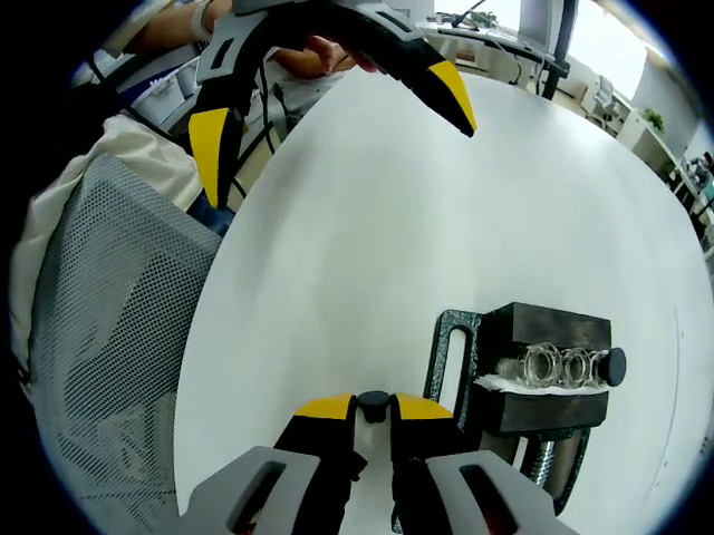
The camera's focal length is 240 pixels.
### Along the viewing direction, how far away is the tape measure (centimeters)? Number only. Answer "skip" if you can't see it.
skip

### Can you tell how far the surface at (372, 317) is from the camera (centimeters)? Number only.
14.5

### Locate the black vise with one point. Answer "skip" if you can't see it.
(555, 409)

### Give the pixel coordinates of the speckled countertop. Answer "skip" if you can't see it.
skip

